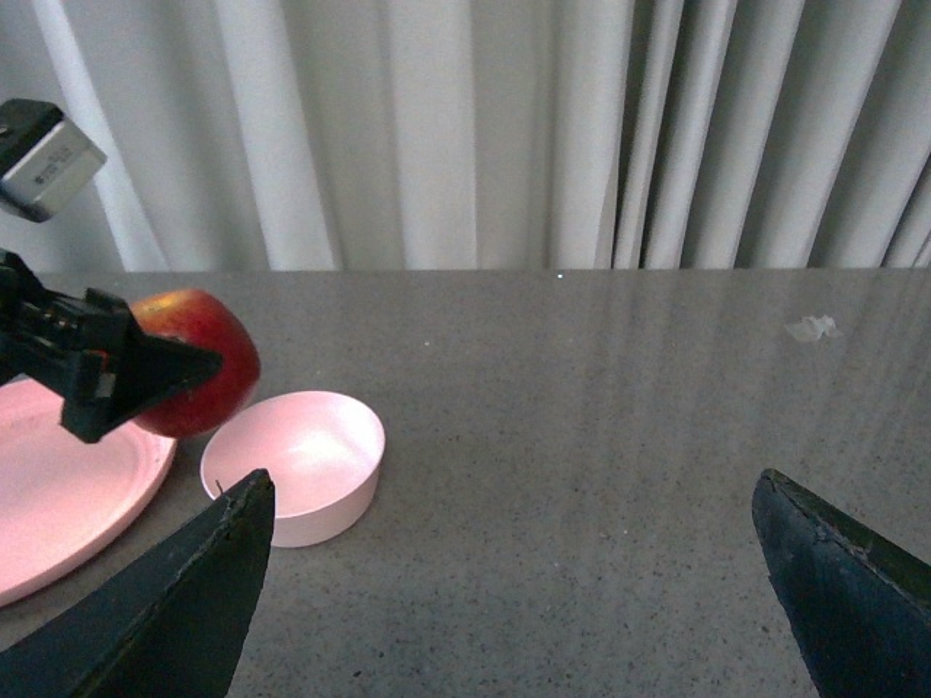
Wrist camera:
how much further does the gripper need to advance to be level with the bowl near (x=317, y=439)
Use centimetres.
About 27.8cm, forward only.
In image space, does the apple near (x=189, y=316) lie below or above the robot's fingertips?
The apple near (x=189, y=316) appears above the robot's fingertips in the 2D image.
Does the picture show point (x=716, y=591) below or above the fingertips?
In the picture, point (x=716, y=591) is below the fingertips.
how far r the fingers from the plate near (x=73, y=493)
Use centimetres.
Roughly 43.0cm.
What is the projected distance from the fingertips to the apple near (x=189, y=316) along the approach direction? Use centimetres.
Estimated 20.7cm.
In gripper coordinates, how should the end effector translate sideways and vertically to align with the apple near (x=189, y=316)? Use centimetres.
It's 15.9cm left and 6.9cm down in the gripper's frame.
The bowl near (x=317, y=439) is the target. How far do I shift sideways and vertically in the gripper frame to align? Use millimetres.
Aligning the claw with the bowl near (x=317, y=439) in gripper coordinates takes 123mm left and 210mm down.
